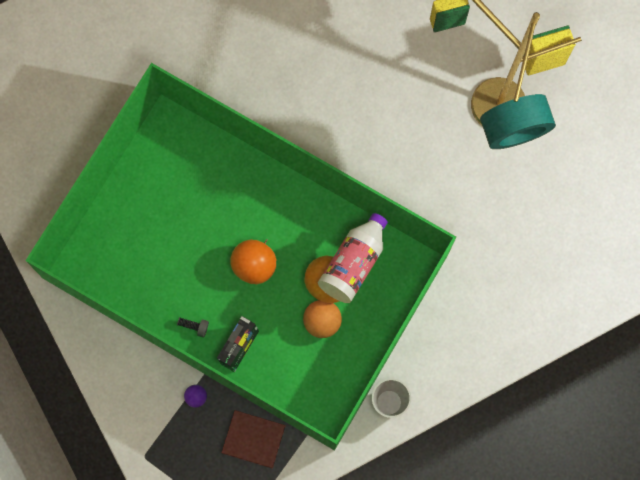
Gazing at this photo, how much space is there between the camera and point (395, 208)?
266.4 cm

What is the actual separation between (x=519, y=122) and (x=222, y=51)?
0.705m

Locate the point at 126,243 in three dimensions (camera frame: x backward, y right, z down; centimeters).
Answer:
(-279.3, -34.4, 0.6)

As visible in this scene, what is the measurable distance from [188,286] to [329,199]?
296 mm

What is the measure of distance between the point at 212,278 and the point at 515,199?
0.560 meters

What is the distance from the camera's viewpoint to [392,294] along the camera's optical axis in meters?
2.779

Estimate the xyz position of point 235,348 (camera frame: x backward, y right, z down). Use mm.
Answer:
(-2683, -144, 185)

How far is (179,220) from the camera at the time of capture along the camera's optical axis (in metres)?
2.802

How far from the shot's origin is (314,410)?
273.7cm

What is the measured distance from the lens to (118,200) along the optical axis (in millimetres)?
2808

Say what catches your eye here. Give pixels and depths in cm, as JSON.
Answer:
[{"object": "bottle", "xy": [353, 260], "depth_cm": 261.7}, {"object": "cup", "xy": [391, 398], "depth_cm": 274.1}]

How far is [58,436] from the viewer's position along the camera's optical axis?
3624 millimetres

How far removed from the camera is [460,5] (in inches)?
99.95

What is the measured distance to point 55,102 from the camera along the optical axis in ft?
9.339

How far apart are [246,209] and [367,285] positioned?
256mm
